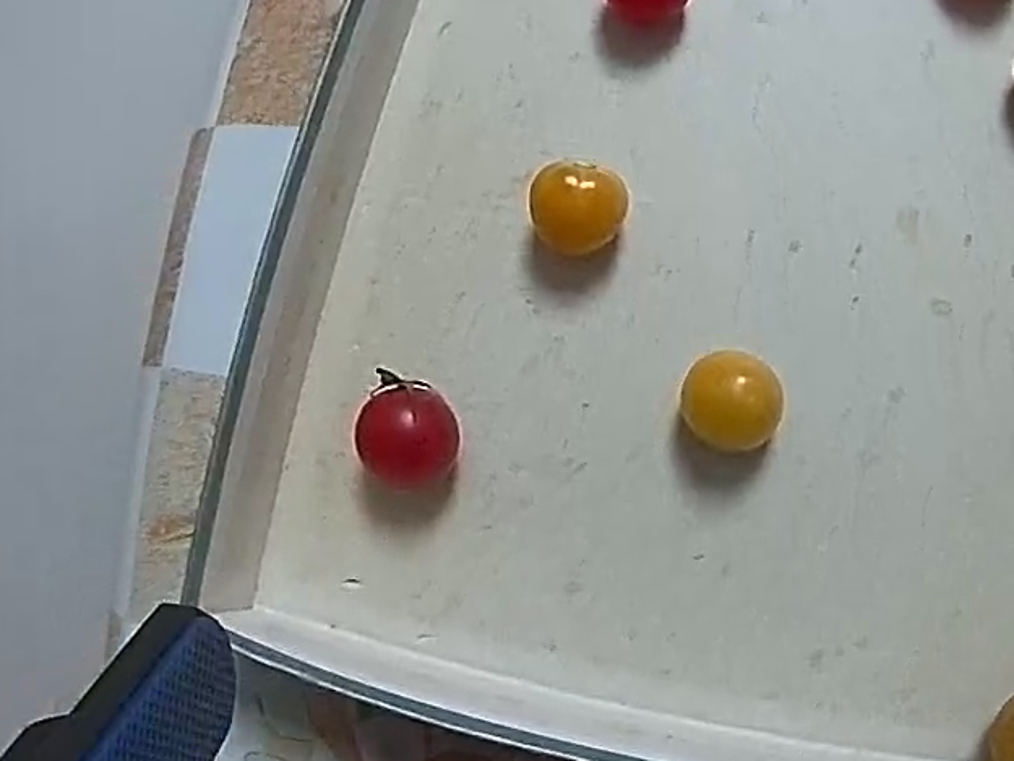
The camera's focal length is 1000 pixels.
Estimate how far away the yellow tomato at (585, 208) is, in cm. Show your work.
Real size ≈ 2.1 cm
Edge pixels: (529, 208), (628, 208)
Size in the image = 628 - 529 = 99 px
Depth = focal length × real size / size in the image = 1000 × 2.1 / 99 = 21.2 cm
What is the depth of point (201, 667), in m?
0.097
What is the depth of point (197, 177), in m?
0.244
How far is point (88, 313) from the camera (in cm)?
83.8
